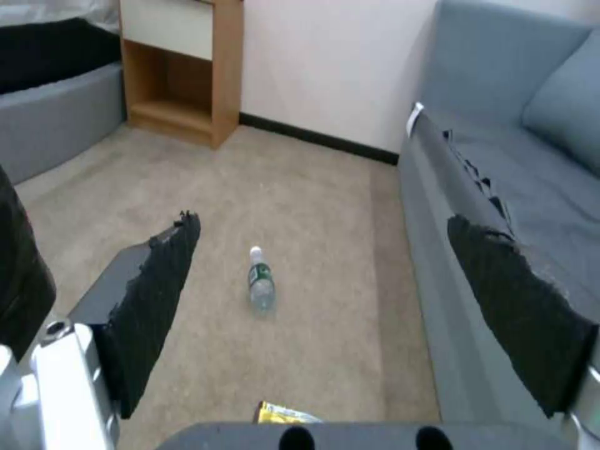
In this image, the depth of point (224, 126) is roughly 1.4 meters.
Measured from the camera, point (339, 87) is 1.4 meters away.
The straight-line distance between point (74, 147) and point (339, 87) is 1.1 meters.
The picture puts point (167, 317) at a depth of 0.1 meters.
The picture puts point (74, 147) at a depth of 1.0 meters.
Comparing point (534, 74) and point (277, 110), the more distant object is point (277, 110).
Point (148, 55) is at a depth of 1.3 meters.
